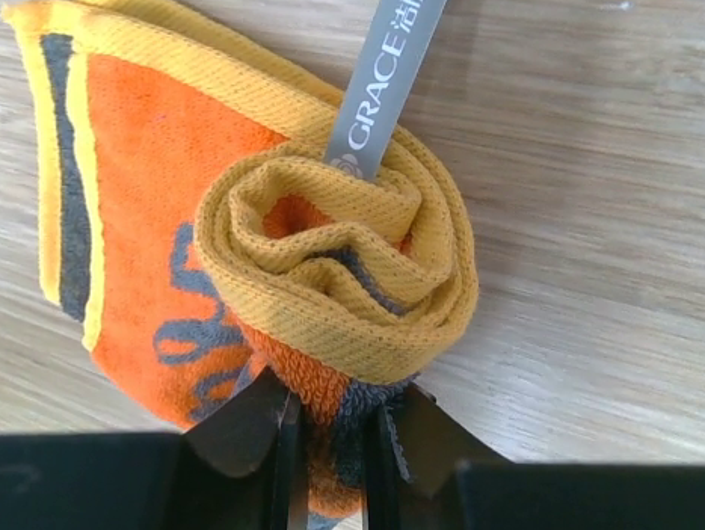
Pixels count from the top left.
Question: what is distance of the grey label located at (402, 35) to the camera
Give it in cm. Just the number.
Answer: 11.7

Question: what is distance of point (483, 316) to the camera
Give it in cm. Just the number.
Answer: 15.6

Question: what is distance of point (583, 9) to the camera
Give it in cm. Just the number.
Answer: 11.1

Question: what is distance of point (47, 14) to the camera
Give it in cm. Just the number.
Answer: 15.4

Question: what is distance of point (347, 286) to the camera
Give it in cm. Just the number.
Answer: 10.6

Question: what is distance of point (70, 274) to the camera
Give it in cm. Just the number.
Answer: 19.7

